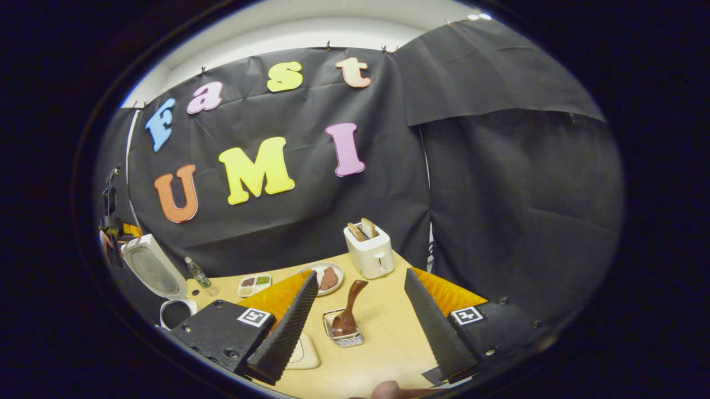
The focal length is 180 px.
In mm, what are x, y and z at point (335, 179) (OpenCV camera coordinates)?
(-112, -134, 887)

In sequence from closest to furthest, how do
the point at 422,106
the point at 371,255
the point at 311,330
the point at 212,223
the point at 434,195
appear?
the point at 311,330 < the point at 371,255 < the point at 212,223 < the point at 422,106 < the point at 434,195

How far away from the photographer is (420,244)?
3.668ft

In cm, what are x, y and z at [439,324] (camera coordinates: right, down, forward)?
(4.3, 7.2, 6.5)

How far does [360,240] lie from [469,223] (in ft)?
1.97

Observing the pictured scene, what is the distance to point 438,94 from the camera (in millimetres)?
709

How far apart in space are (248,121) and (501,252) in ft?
4.73

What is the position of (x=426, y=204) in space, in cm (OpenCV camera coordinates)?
(43.4, 1.0, 106.5)

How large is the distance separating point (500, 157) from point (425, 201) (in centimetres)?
58.5

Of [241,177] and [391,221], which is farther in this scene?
[391,221]

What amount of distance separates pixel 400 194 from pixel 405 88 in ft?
2.64

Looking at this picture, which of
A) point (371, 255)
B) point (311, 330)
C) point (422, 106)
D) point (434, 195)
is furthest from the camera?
point (434, 195)

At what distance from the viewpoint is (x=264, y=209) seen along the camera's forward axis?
2.595 ft

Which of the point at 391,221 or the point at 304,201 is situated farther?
the point at 391,221

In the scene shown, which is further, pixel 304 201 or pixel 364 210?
pixel 364 210

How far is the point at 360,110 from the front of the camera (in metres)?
0.88

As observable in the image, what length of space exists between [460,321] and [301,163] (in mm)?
889

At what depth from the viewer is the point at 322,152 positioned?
851mm

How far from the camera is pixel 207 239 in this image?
65.9 centimetres

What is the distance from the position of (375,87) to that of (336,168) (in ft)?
2.12

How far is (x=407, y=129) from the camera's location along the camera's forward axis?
978mm

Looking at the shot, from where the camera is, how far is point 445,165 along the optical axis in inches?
34.61

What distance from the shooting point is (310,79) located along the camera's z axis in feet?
2.52
